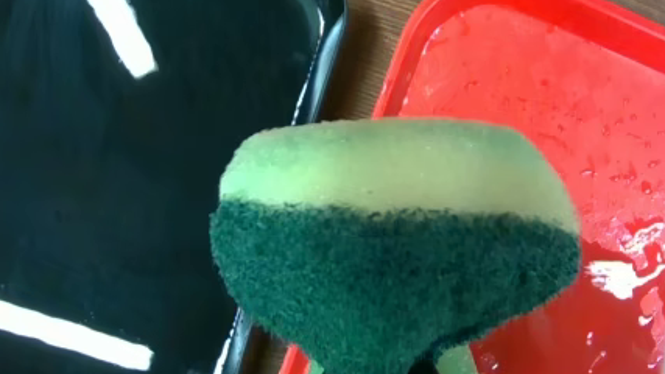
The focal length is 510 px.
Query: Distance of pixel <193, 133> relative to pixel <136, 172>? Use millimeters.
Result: Approx. 31 mm
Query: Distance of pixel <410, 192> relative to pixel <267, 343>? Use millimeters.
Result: Approx. 199 mm
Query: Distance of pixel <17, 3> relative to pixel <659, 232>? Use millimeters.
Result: Approx. 314 mm
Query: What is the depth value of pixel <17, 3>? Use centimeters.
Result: Approx. 21.8 cm
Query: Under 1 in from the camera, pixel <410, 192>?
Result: No
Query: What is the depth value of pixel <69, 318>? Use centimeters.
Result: Approx. 24.7 cm
